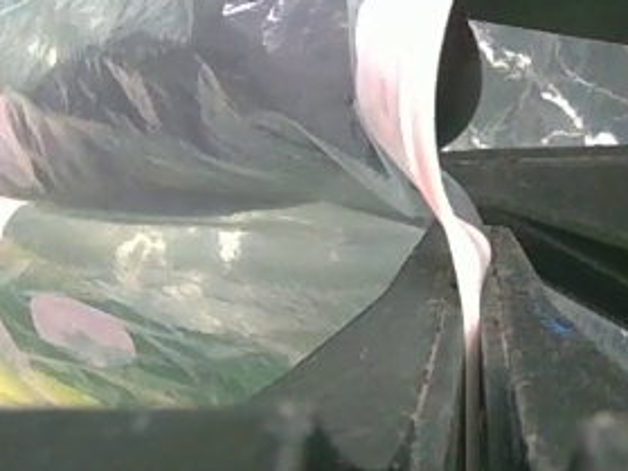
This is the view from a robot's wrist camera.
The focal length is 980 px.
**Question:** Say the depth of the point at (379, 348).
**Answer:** 0.095 m

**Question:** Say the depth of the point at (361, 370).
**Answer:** 0.089 m

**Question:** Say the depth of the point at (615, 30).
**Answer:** 0.193 m

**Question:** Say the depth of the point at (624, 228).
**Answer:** 0.142 m

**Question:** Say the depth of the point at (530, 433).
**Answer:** 0.071 m

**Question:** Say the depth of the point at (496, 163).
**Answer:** 0.161 m

